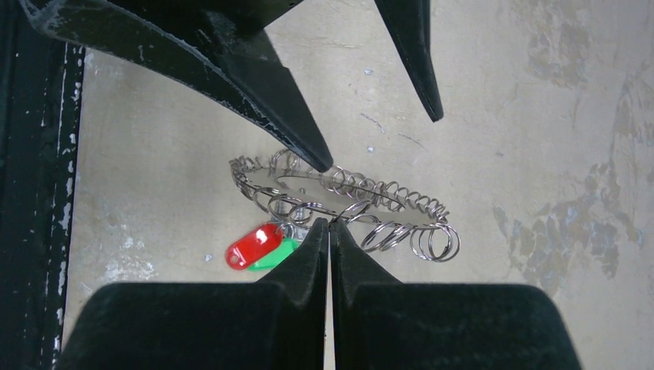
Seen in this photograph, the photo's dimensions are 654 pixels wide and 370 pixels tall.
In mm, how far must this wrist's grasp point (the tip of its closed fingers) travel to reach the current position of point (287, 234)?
133

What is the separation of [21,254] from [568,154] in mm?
494

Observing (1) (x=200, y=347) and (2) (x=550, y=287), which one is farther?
(2) (x=550, y=287)

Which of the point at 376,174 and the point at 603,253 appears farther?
the point at 603,253

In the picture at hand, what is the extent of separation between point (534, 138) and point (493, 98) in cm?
6.3

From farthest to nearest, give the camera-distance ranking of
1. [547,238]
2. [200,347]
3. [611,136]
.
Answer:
[611,136]
[547,238]
[200,347]

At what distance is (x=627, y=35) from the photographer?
38.4 centimetres

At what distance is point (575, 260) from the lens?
35.3 centimetres

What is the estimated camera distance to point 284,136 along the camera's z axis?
14.5 centimetres

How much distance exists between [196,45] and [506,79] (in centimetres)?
32.7

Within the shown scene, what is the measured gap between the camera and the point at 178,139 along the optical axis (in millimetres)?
263

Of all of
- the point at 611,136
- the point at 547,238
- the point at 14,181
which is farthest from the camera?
the point at 611,136

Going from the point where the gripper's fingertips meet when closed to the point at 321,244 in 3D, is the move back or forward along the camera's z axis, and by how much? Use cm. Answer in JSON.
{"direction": "back", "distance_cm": 4.2}

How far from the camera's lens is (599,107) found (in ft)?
1.213

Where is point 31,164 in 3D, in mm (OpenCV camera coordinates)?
(-215, -18, 235)

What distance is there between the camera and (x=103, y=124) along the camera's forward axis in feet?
0.822

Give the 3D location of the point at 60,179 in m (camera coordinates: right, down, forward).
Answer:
(-0.198, -0.008, 0.240)

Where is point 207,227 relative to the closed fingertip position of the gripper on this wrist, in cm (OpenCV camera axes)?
(-9.9, 1.4, 11.6)

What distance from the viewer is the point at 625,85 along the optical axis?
1.247 feet

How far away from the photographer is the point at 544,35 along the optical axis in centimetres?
35.5

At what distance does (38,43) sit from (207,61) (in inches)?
8.64

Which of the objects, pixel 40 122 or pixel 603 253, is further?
pixel 603 253

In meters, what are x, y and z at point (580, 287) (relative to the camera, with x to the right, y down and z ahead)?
(0.263, 0.103, 0.353)

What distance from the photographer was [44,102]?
9.41 inches

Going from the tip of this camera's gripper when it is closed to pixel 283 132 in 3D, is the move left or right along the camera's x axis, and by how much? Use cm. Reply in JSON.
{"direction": "left", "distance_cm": 2.0}

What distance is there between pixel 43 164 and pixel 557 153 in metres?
0.462

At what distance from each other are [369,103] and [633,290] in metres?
0.365
